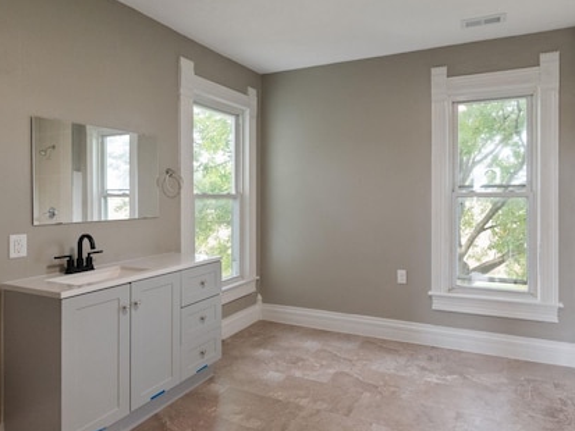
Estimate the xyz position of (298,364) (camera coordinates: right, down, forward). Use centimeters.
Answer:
(12, 117, 291)

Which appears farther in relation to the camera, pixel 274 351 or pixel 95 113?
pixel 274 351

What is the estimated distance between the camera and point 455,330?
300cm

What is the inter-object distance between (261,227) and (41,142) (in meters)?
2.17

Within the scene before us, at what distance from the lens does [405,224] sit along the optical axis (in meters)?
3.18

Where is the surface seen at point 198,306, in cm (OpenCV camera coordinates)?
(-57, 61, 260)

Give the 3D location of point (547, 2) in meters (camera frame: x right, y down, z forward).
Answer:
(1.75, -1.44, 2.07)

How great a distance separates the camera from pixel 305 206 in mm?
3708

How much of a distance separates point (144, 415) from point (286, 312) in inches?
67.9

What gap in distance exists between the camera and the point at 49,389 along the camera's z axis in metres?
1.91

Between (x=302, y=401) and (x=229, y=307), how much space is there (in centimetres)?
139

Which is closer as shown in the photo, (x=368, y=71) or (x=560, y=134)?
(x=560, y=134)

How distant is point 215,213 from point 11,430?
1938mm

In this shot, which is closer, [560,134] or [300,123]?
[560,134]

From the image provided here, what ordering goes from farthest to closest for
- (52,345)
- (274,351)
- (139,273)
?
(274,351), (139,273), (52,345)

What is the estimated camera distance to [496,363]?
2696 millimetres

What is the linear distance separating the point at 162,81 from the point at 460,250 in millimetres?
2831

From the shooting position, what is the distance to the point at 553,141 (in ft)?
8.19

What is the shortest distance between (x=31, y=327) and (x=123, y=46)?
1.80 meters

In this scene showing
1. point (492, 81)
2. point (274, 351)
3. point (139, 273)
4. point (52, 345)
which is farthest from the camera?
point (274, 351)

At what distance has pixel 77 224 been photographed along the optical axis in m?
2.38

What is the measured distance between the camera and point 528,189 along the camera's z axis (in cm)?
267

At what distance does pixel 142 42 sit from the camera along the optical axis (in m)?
2.69
